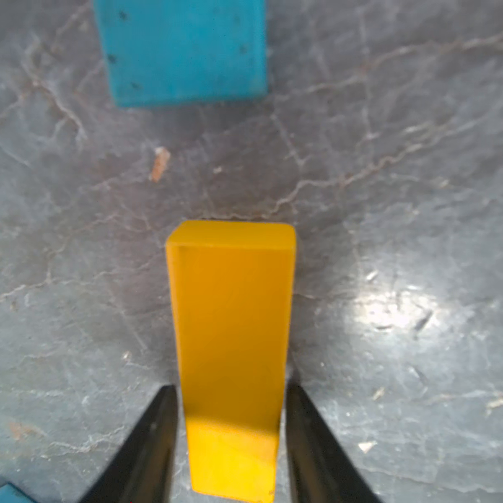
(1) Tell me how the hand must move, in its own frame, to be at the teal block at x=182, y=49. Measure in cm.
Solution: left by 0.8, then up by 9.4, then back by 0.4
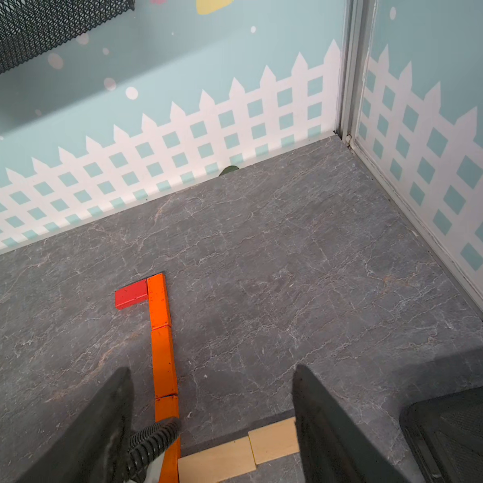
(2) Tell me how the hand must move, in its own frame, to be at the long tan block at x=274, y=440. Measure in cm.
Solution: right by 6.9, then down by 24.9, then forward by 11.8
